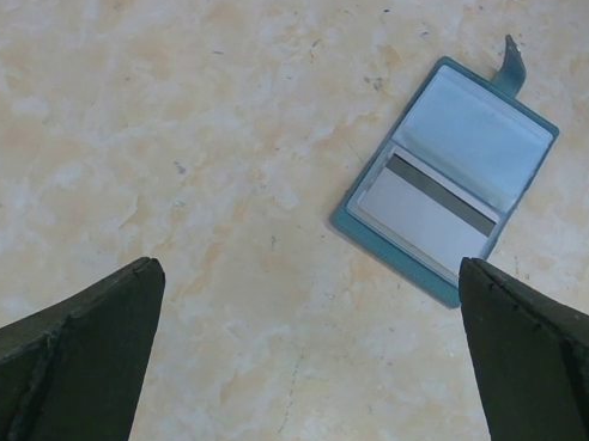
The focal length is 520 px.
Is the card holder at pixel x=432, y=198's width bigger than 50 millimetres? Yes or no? yes
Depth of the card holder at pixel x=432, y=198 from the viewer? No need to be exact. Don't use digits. three hundred fifty-five millimetres
